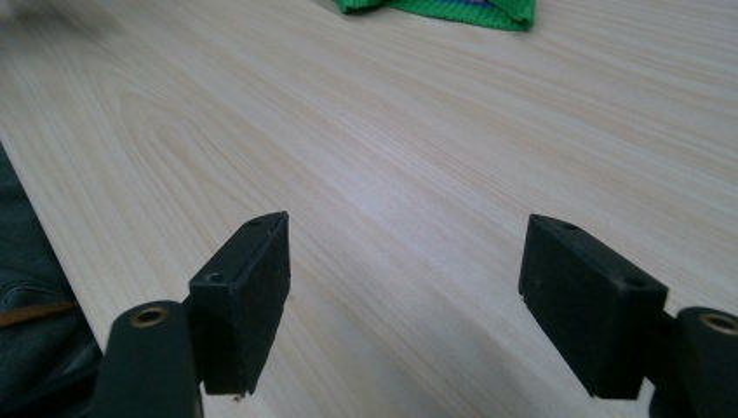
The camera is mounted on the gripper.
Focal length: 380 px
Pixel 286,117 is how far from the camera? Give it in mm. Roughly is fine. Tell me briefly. About 202 mm from the camera.
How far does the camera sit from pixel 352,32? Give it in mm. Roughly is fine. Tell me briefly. Maybe 243 mm.
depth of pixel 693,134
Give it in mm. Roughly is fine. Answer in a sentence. I'd say 158 mm.
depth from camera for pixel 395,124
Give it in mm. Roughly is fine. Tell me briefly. Depth: 187 mm.
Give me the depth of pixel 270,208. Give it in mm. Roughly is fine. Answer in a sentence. Its depth is about 167 mm.
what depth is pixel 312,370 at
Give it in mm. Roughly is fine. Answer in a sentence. Its depth is about 125 mm.
